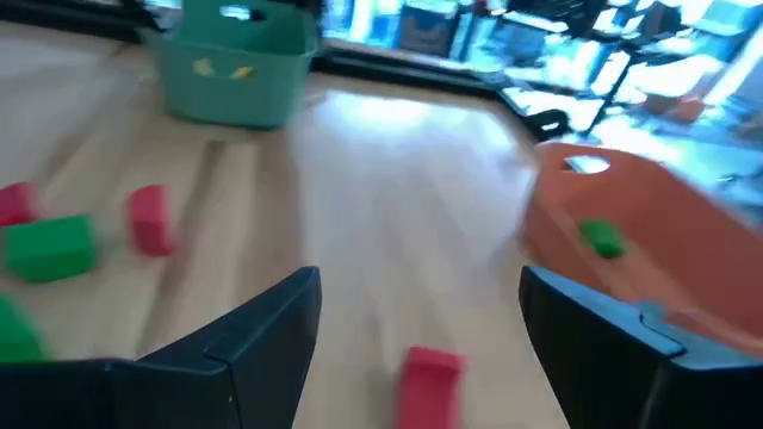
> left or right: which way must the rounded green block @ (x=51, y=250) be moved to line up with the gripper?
right
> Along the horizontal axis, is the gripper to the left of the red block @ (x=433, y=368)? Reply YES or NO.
YES
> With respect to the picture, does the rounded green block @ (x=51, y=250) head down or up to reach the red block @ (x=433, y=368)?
down
